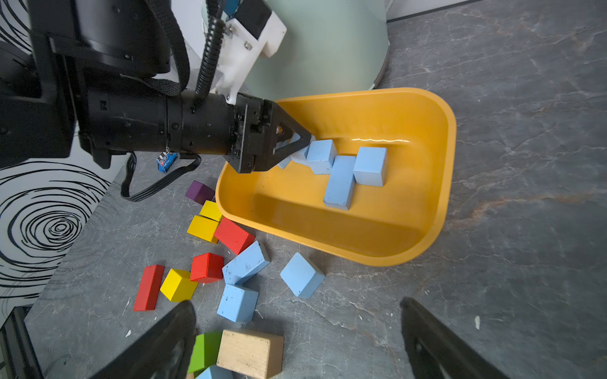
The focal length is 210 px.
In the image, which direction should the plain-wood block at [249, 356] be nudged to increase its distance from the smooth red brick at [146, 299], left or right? Right.
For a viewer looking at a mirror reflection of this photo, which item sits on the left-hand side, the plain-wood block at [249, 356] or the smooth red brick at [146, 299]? The plain-wood block.
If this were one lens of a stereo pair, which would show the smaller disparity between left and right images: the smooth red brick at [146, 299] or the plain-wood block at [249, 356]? The smooth red brick.
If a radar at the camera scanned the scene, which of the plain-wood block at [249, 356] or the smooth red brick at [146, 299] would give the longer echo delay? The smooth red brick.
